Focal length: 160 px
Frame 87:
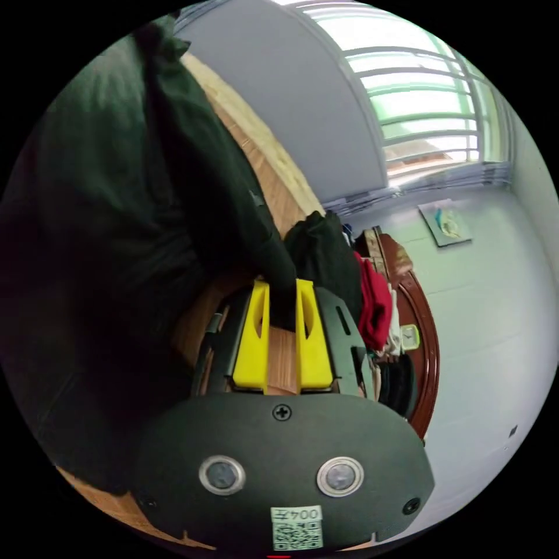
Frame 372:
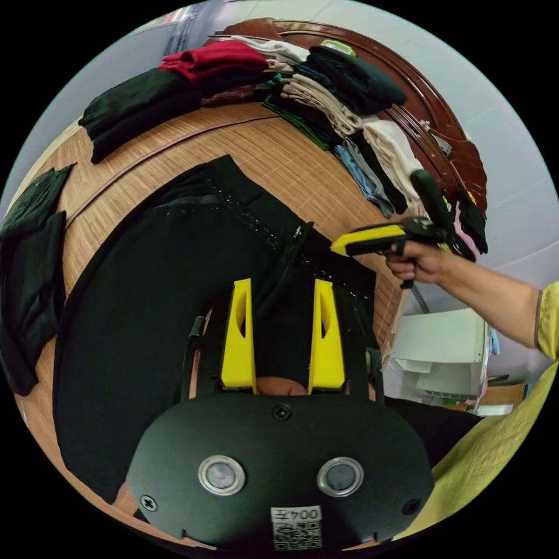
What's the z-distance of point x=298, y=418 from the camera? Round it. Around 0.05 m.
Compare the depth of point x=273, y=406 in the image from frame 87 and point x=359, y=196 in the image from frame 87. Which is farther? That would be point x=359, y=196 in the image from frame 87.
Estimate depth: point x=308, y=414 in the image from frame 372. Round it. Maybe 0.05 m.
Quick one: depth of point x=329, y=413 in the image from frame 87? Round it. 0.05 m or so.
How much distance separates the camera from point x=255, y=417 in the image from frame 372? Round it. Estimated at 0.05 m.
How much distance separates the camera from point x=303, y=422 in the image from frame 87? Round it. 0.04 m, roughly.
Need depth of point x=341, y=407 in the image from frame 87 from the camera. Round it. The depth is 0.05 m.
